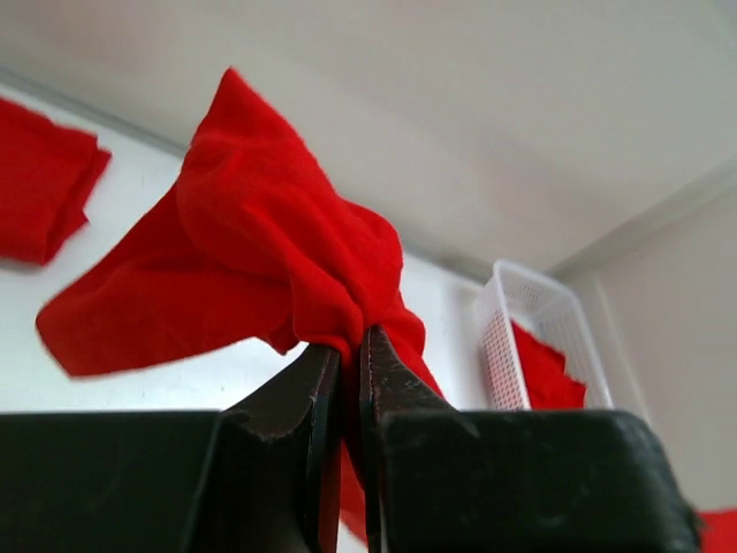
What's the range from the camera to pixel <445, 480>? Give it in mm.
Roughly 31 millimetres.
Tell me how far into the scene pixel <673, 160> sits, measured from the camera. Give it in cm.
Roughly 73.9 centimetres.
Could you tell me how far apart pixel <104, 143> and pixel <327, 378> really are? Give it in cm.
Roughly 66.6 centimetres.
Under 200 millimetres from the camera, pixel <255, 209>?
Yes.
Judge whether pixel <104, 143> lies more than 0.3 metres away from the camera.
Yes.
